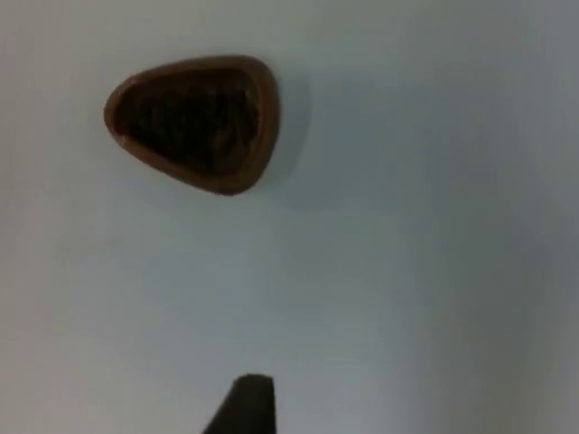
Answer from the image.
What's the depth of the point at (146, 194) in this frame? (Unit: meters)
around 0.394 meters
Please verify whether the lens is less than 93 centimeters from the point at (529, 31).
yes
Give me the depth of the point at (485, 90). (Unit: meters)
around 0.382 meters
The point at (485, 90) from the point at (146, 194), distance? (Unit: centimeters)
around 19.8 centimeters
